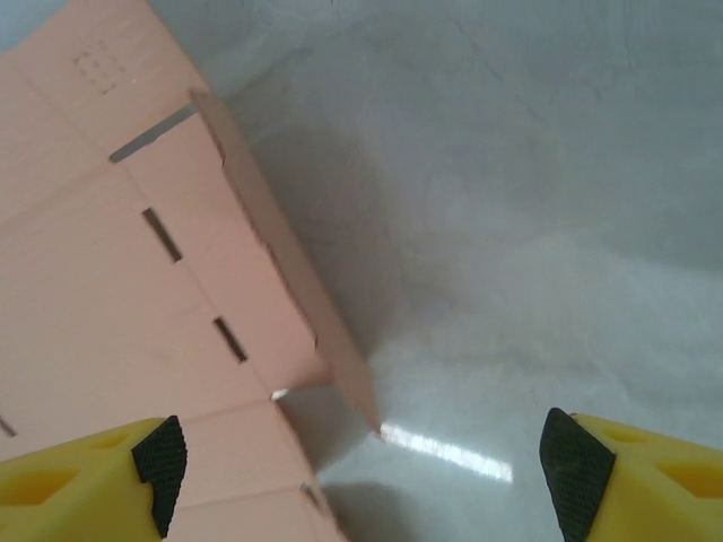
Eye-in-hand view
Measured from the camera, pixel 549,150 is 0.129 m away.
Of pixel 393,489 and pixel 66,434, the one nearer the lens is pixel 393,489.
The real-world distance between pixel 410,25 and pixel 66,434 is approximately 0.234 m.
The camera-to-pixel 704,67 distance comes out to 0.114 m.
